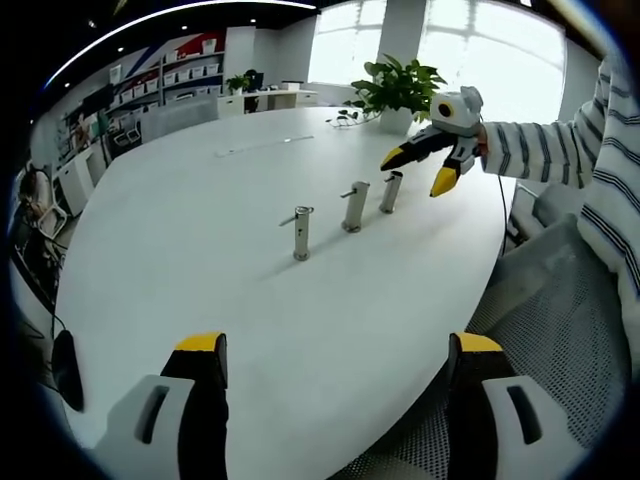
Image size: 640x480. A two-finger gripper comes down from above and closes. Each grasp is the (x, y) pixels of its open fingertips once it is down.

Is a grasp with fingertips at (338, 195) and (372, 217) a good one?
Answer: Yes

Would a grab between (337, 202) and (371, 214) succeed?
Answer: Yes

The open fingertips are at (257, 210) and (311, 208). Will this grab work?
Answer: No

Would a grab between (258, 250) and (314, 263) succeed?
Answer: No

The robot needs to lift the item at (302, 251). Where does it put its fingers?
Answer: [[274, 228], [323, 242]]

